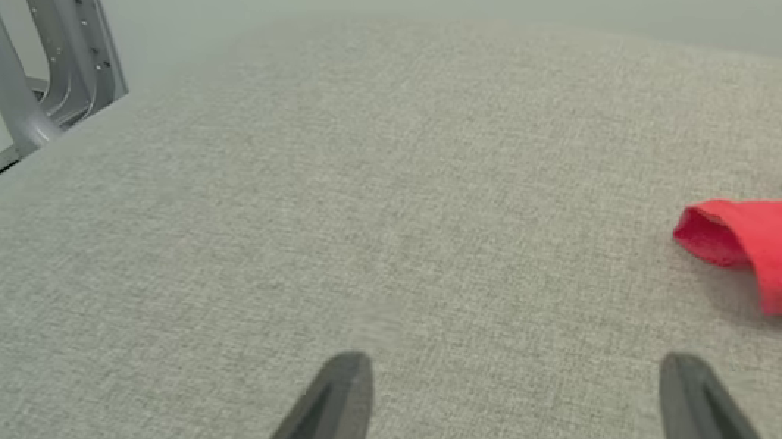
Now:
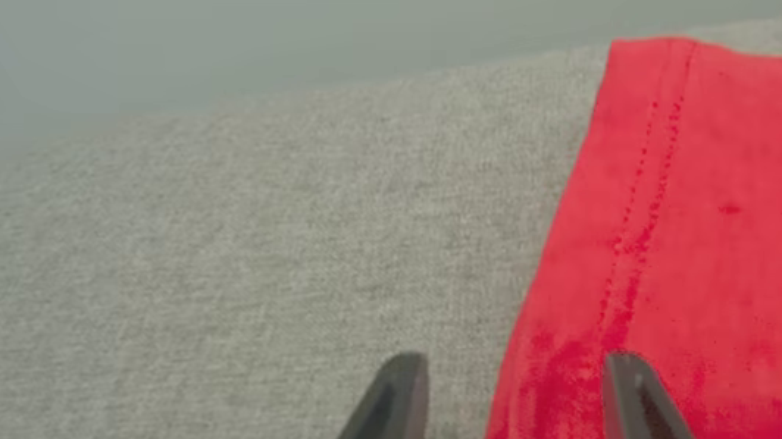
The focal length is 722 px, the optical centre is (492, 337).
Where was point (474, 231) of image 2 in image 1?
[767, 75]
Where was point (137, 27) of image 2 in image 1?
[467, 8]
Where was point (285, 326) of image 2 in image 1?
[692, 78]
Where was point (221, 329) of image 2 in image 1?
[663, 73]
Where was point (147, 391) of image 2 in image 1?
[637, 80]
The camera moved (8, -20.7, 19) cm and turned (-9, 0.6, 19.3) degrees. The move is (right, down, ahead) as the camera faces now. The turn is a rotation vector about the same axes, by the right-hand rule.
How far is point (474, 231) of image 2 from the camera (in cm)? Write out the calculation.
Match in image 1: (767, 75)
Lens distortion: small
With the camera's turn undone = (767, 75) rotated by (9, -0.6, -19.3) degrees = (651, -143)
Parallax in y = -143 - 231 = -374 px
Pixels from centre = -143 - 337 = -480 px
Depth = (focal length * move down - pixels from centre * move ahead) / parallax = (722 * (-20.7) - (-480) * 19) / (-374) = (-14945.4 - (-9120)) / (-374) = -5825.4 / (-374) = 15.6 cm
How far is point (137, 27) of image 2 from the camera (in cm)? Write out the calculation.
Match in image 1: (467, 8)
Lens distortion: small
With the camera's turn undone = (467, 8) rotated by (9, -0.6, -19.3) degrees = (320, -107)
Parallax in x = 320 - 137 = 183 px
Pixels from centre = 320 - 492 = -172 px
Depth = (focal length * move right - pixels from centre * move ahead) / parallax = (722 * 8 - (-172) * 19) / 183 = (5776 - (-3268)) / 183 = 9044 / 183 = 49.4 cm
